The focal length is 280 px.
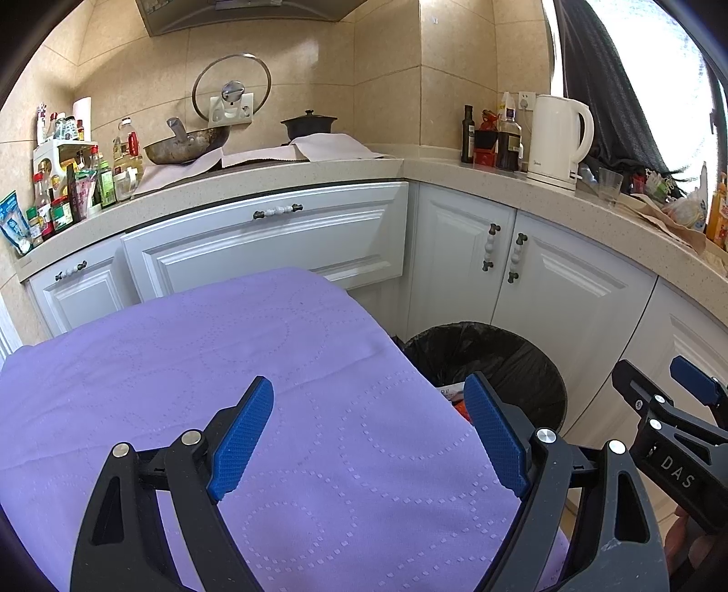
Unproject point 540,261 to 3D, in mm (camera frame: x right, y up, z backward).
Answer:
(366, 94, -504)

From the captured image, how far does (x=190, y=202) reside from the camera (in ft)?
1.679

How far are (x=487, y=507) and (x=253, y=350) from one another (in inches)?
11.19

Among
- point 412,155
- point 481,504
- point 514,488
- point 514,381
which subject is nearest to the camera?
point 514,488

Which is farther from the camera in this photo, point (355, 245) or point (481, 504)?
point (355, 245)

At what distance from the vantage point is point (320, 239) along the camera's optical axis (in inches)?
27.79

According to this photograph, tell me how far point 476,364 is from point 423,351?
0.114 meters

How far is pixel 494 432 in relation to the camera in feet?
0.268

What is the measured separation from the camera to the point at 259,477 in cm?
17.6

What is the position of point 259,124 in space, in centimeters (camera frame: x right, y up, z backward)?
(-45.6, 76.5, -93.0)

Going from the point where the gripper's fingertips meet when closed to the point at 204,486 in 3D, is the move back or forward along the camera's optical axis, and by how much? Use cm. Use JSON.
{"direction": "back", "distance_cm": 7.9}

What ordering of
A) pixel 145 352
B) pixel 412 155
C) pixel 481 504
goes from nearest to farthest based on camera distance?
pixel 481 504
pixel 145 352
pixel 412 155

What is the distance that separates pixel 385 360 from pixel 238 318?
21.0 centimetres

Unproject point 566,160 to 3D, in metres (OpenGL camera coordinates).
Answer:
(0.509, 0.372, -0.507)

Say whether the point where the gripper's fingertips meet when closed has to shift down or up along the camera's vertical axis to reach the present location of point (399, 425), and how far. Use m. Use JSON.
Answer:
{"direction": "down", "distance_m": 0.068}

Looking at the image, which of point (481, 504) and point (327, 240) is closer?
point (481, 504)

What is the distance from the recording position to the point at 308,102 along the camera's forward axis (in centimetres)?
97.7

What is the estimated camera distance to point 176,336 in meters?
0.315

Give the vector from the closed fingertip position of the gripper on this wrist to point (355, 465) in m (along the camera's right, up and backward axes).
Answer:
(-0.009, -0.089, -0.061)

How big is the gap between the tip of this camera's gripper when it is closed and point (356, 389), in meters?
0.137

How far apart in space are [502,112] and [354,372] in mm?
1044

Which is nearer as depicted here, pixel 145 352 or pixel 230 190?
pixel 145 352

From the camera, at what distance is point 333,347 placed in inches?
12.20

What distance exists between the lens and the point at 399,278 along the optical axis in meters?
0.970

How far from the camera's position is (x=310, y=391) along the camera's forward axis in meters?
0.256

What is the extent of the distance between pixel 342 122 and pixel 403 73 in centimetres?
42.8

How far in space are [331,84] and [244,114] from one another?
1.404 feet
